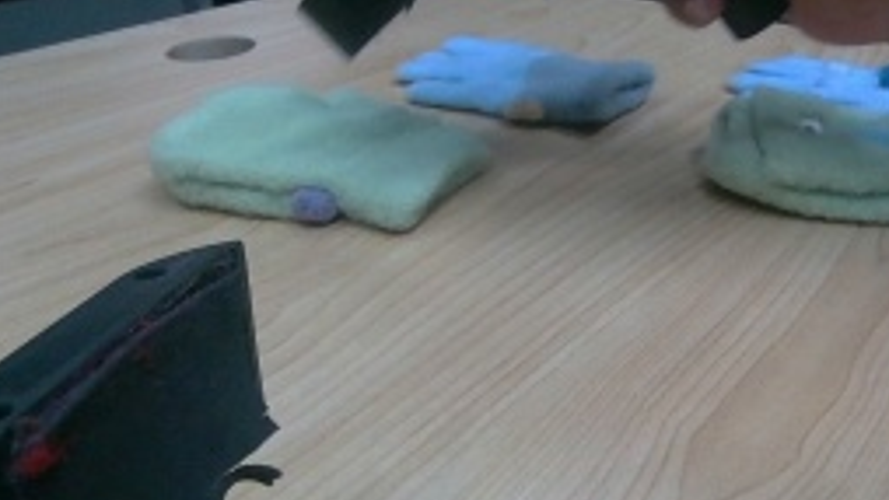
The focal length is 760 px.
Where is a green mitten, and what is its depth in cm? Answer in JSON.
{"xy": [281, 152], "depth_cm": 27.5}
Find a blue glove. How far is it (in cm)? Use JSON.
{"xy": [512, 82], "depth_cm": 36.3}
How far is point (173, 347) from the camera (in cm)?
7.3
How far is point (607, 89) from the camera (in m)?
0.337
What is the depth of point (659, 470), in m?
0.172
